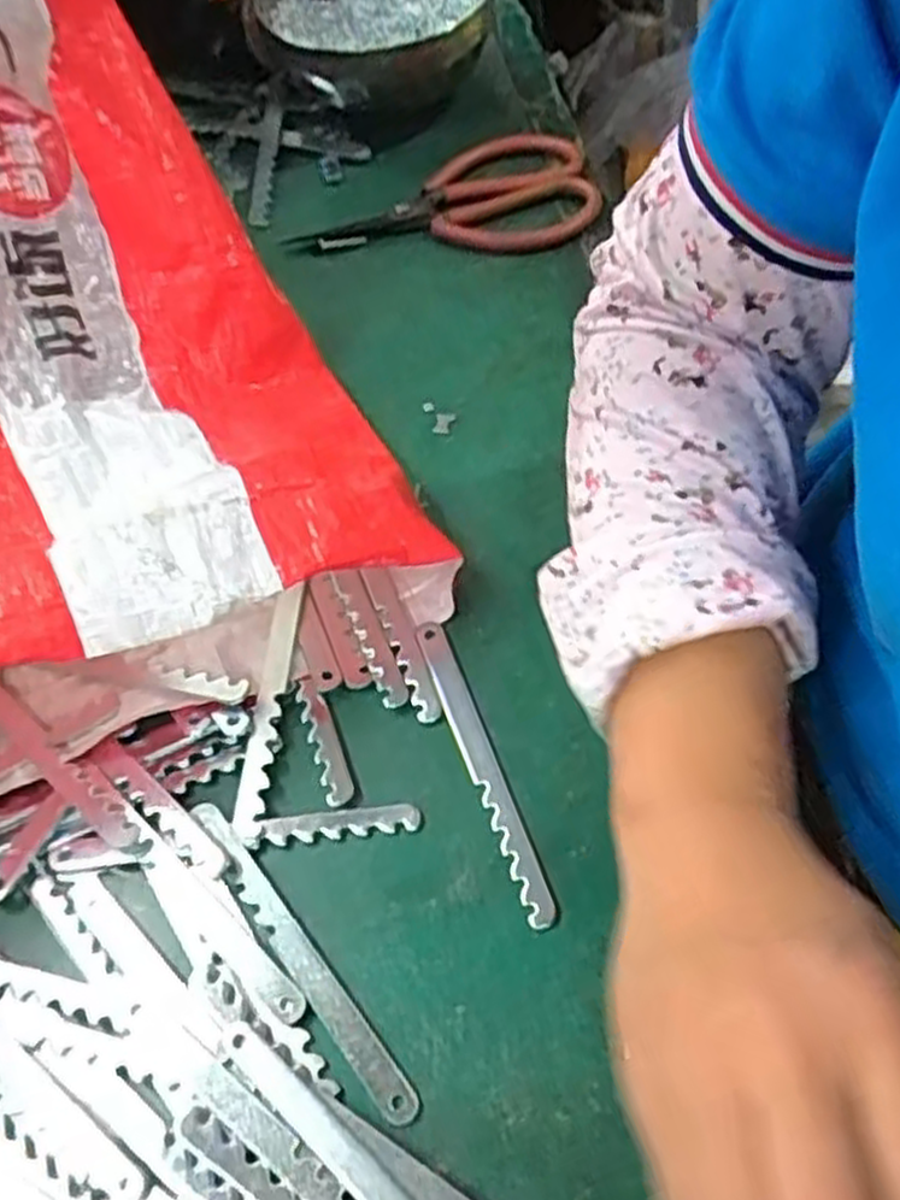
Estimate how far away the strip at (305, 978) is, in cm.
35.8
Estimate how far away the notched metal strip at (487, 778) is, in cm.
39.7
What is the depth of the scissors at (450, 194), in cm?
57.6
